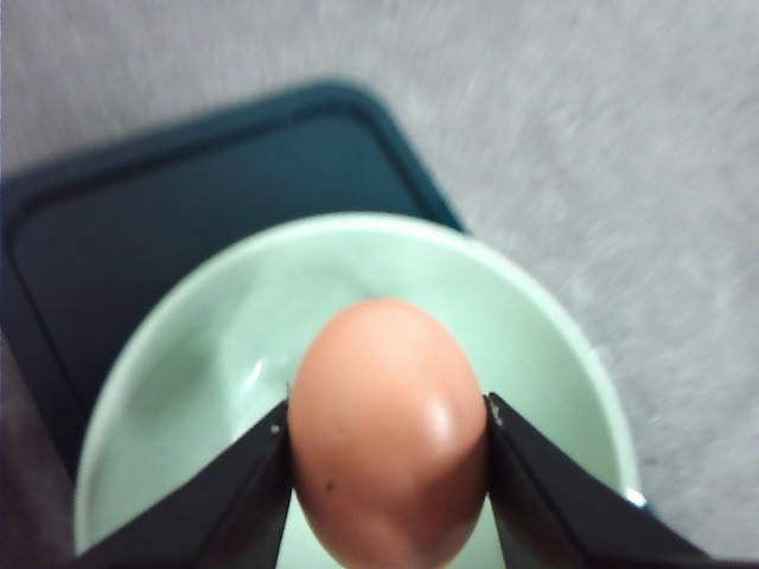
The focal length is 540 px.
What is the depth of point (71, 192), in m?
0.194
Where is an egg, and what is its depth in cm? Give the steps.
Pixel: (386, 411)
Endpoints: (289, 433), (485, 433)
Size in pixels = 485 - 289 = 196 px
True size ≈ 3.9 cm
Depth = focal length · true size / size in pixels = 540 · 3.9 / 196 = 10.7 cm
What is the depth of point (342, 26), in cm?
26.0
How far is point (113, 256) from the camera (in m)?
0.191
